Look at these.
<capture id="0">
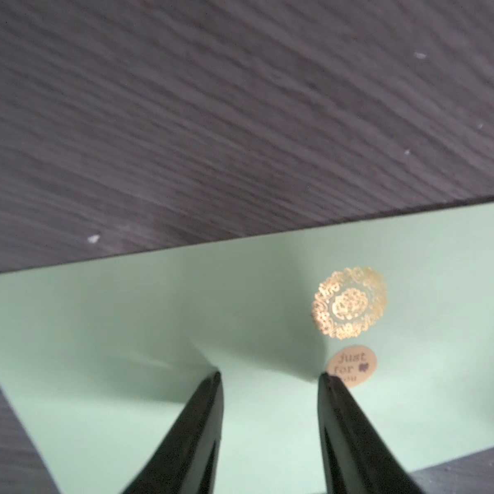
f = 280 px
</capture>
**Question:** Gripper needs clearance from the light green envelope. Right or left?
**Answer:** Right.

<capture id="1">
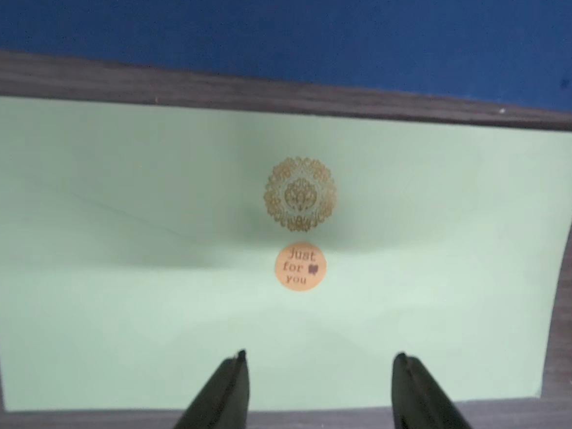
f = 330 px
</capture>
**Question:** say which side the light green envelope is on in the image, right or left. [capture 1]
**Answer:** Left.

